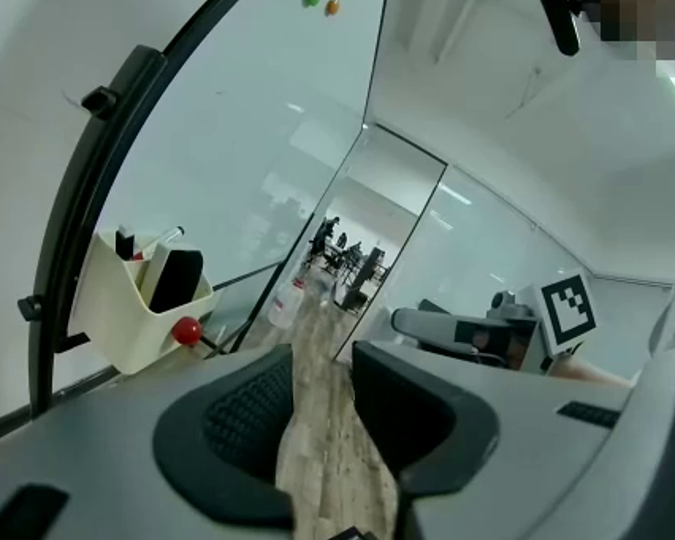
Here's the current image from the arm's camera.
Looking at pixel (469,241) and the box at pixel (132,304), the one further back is pixel (469,241).
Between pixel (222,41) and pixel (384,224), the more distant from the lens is pixel (384,224).
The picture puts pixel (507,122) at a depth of 6.9 feet.
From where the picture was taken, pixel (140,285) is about 0.7 feet away.
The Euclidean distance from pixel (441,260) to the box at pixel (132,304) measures 8.2 feet.
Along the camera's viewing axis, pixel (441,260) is 7.7 feet out.
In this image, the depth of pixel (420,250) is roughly 7.7 feet.
